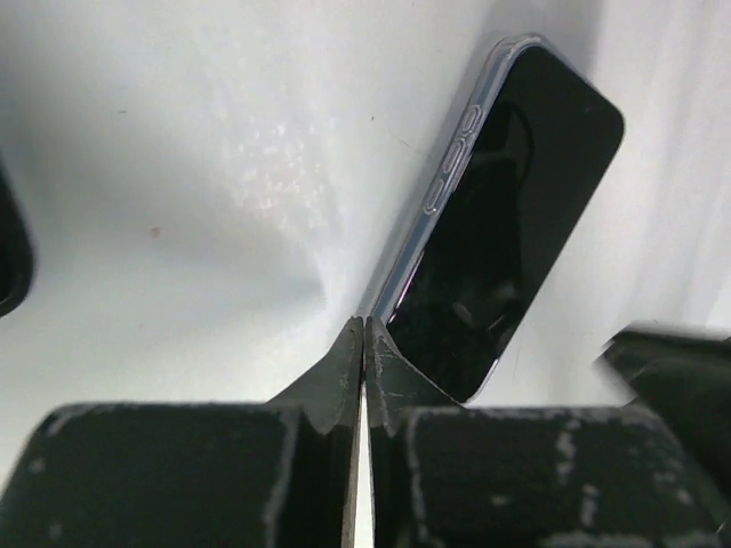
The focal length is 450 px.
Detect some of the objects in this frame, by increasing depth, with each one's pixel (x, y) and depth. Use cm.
- black plastic object: [16, 258], 10.3 cm
- black plastic object: [684, 378], 15.1 cm
- black smartphone: [547, 138], 17.1 cm

